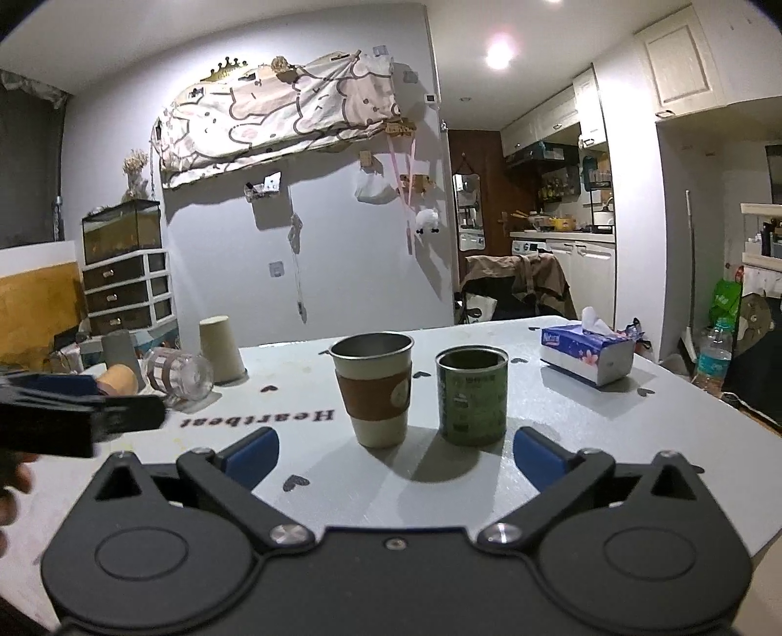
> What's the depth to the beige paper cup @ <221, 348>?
Depth: 55.0 cm.
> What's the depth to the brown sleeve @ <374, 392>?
Depth: 33.1 cm.
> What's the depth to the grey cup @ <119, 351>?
Depth: 50.4 cm.
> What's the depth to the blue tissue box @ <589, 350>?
Depth: 41.8 cm.
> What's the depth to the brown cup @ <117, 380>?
Depth: 42.5 cm.
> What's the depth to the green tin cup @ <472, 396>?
Depth: 32.8 cm.
